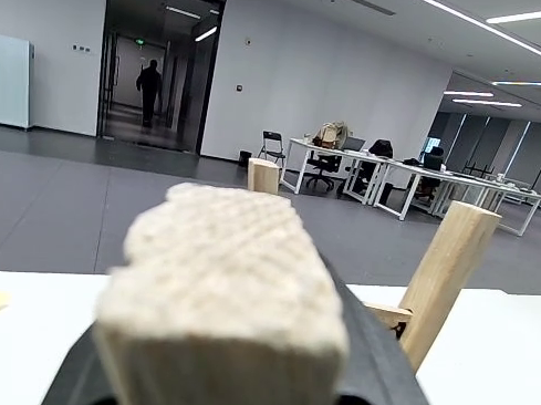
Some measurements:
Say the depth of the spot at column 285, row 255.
0.065 metres.
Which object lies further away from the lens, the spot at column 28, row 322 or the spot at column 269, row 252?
The spot at column 28, row 322.
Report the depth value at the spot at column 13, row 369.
0.273 metres.
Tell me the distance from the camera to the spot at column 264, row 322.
0.049 metres.
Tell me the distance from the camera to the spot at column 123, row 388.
0.050 metres.
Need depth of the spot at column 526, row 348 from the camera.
0.543 metres.
